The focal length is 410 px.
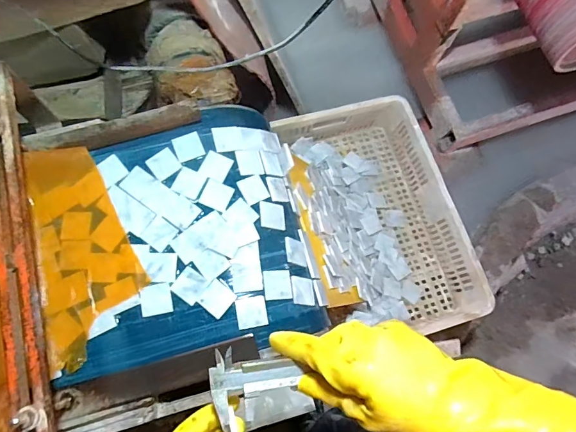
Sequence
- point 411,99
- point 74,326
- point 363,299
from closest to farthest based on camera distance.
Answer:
point 74,326 < point 363,299 < point 411,99

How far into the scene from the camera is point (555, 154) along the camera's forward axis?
1.255 meters

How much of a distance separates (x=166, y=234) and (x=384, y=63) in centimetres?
103.8

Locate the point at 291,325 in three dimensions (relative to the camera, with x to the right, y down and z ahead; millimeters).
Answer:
(5, 170, 636)

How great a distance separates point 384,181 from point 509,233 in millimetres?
435

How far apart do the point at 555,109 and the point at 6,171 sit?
52.31 inches

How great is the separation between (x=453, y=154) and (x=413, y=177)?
298 mm

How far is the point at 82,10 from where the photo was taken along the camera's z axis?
645 millimetres

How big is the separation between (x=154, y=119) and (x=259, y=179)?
20.1 centimetres

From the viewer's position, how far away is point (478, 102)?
141.2 centimetres

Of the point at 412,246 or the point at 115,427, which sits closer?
the point at 115,427

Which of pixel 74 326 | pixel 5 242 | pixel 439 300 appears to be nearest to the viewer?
pixel 5 242

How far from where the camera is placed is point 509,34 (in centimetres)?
117.9

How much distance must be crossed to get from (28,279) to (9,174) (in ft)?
0.482

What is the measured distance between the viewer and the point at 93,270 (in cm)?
61.3

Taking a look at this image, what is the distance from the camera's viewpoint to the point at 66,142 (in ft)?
2.132

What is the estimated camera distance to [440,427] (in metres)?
0.293

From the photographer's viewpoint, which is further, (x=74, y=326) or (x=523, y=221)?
(x=523, y=221)

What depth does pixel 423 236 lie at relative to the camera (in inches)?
40.56

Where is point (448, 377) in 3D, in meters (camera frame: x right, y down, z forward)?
(0.123, 0.124, 0.317)

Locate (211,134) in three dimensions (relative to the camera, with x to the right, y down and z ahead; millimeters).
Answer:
(-129, -138, 684)

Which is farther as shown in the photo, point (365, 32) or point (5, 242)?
point (365, 32)

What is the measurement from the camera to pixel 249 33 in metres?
0.898
